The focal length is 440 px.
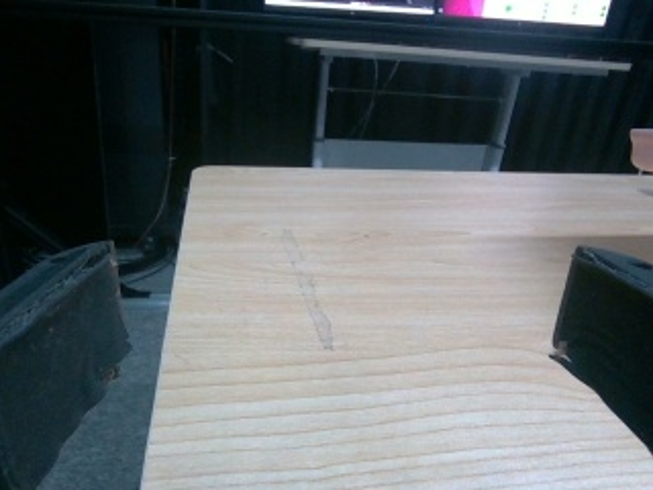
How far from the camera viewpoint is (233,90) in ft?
3.764

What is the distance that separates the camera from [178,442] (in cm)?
15.8

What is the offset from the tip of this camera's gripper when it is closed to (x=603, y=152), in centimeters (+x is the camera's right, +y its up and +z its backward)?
(84.8, 29.4, -130.3)

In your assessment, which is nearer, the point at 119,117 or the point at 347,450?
the point at 347,450

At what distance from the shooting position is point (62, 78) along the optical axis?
1042 millimetres

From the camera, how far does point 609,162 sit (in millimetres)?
1442

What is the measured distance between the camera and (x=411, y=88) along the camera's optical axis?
1225 mm

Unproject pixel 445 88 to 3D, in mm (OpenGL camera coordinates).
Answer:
(325, 429, -1238)

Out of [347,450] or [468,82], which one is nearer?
[347,450]

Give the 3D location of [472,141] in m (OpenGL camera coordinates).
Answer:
(0.419, 0.298, -1.311)

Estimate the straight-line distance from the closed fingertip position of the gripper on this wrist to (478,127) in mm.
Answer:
1306

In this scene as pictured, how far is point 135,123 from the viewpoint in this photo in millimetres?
1158

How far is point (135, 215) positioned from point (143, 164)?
16.2cm

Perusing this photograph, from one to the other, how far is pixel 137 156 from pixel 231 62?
0.368 meters

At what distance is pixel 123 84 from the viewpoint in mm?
1112

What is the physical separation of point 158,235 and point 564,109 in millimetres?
1245

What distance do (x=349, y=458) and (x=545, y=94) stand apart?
137.8cm

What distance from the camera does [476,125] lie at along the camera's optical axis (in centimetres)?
129.6

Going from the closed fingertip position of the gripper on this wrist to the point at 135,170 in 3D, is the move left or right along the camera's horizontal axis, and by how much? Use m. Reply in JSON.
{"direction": "left", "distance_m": 0.542}

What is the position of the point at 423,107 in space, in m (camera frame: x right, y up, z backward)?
(0.267, 0.383, -1.251)

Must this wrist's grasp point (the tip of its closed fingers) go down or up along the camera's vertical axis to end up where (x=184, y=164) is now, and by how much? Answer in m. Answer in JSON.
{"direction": "up", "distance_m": 0.231}

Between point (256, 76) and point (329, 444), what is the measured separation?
1112 mm

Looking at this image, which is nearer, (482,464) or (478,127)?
(482,464)

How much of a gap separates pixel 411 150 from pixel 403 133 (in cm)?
5.2

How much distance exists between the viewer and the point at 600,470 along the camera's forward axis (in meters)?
0.168
